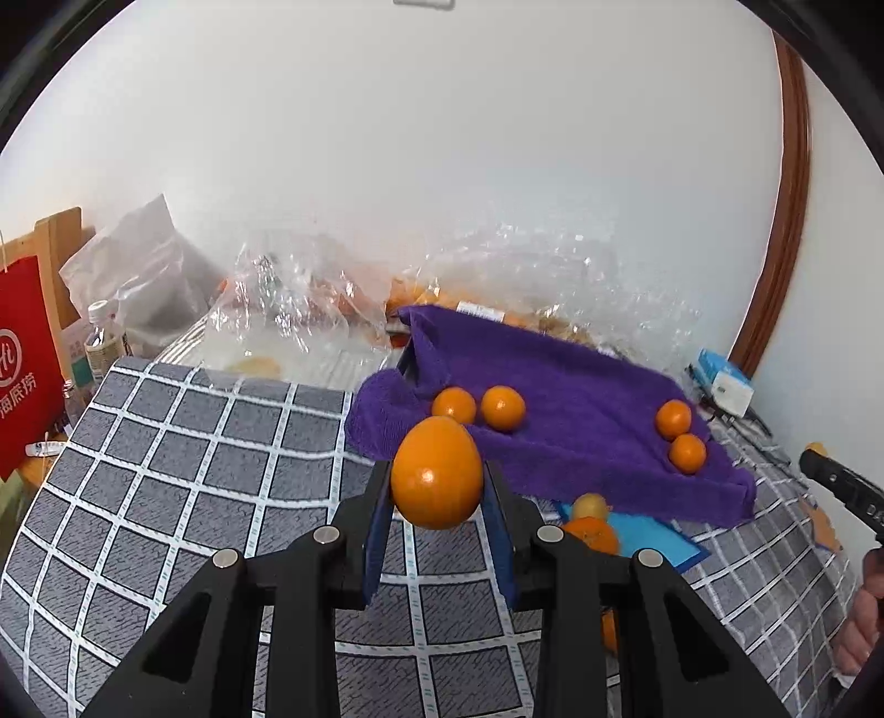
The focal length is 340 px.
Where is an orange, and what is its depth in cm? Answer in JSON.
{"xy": [437, 464], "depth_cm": 10.3}
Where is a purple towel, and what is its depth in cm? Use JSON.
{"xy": [587, 434], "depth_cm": 27.9}
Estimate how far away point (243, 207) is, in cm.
41.2
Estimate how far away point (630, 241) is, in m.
0.455
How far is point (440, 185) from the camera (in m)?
0.419
